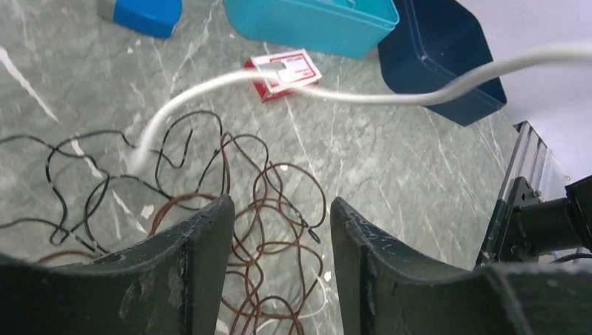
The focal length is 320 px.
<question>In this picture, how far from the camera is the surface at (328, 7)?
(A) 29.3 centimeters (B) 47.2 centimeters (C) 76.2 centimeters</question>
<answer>(A) 29.3 centimeters</answer>
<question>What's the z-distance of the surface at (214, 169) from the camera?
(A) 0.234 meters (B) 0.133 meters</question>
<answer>(A) 0.234 meters</answer>
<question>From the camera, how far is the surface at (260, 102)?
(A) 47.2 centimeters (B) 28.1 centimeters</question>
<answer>(B) 28.1 centimeters</answer>
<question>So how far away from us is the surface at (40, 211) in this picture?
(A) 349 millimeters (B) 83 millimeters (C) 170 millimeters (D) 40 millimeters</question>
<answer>(C) 170 millimeters</answer>
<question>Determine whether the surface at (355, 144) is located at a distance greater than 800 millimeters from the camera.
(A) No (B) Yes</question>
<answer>(A) No</answer>
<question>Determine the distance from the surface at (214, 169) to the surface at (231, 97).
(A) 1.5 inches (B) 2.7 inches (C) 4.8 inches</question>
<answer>(B) 2.7 inches</answer>
